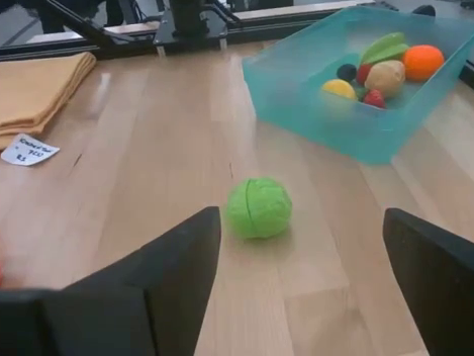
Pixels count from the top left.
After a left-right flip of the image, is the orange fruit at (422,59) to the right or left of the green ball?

Left.

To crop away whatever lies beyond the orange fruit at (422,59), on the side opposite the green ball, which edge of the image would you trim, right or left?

Right.

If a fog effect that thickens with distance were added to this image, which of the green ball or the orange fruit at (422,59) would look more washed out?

The orange fruit.

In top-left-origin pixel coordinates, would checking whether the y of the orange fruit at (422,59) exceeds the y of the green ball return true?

No.

